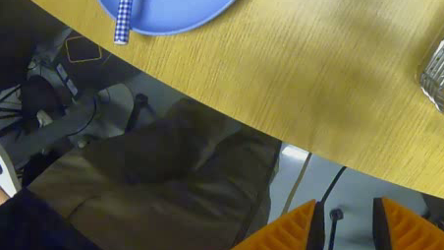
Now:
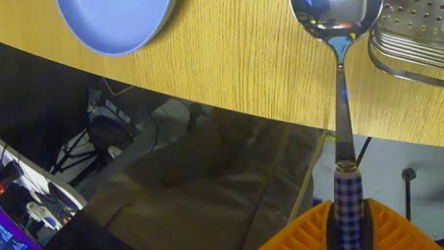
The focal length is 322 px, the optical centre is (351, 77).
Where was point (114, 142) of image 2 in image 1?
[46, 108]
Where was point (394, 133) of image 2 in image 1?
[392, 175]
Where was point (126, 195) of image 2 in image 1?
[89, 185]
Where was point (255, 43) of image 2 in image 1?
[296, 66]
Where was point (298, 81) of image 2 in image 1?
[327, 113]
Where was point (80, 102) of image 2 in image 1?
[24, 56]
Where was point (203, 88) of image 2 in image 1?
[221, 93]
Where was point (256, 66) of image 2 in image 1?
[287, 88]
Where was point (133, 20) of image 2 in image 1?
[169, 2]
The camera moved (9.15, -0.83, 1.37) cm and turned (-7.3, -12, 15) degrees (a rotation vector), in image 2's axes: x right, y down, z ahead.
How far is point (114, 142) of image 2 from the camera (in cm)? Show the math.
Match in image 1: (46, 108)
Lens distortion: too large to triangulate
Estimated depth ≈ 124.7 cm
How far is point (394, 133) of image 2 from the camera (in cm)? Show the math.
Match in image 1: (392, 175)
Lens distortion: too large to triangulate
Estimated depth ≈ 31.3 cm
